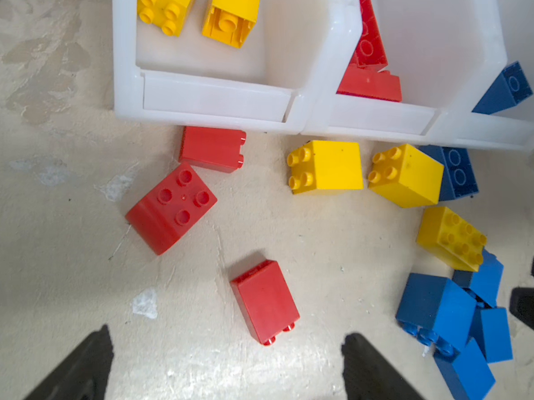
> For someone standing across from the camera and looking straight back at it, is the blue brick @ x=466, y=374 to the right or left of the studded red square brick @ x=181, y=200?
left
> If you stood behind the lens, would the studded red square brick @ x=181, y=200 be on your right compared to the blue brick @ x=466, y=374?
no
